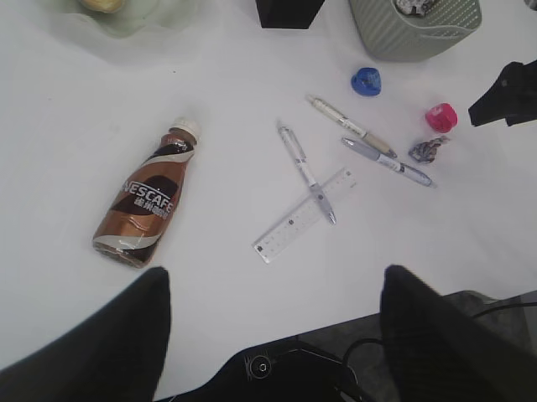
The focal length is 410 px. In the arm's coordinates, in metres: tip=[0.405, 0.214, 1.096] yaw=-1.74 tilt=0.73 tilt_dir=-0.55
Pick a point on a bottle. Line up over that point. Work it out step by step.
Bottle: pixel (129, 234)
Spot straight below the gripper: (169, 307)
Gap right in the picture ≈ -0.046 m
Gap up in the picture ≈ 0.064 m
Picture right, in the arm's axes = (cos(yaw), sin(yaw)) = (cos(-1.74), sin(-1.74)) = (-0.168, -0.986)
Picture up, in the arm's axes = (-sin(yaw), cos(yaw)) = (0.986, -0.168)
Move = gap right × picture right + gap up × picture up = -0.046 × (-0.168, -0.986) + 0.064 × (0.986, -0.168) = (0.071, 0.035) m
Target = tip + move = (0.405, 0.214) + (0.071, 0.035) = (0.476, 0.249) m
Distance to move = √(0.071² + 0.035²) = 0.079 m
Lined up already (within 0.02 m)? 0.079 ≥ 0.02, so no
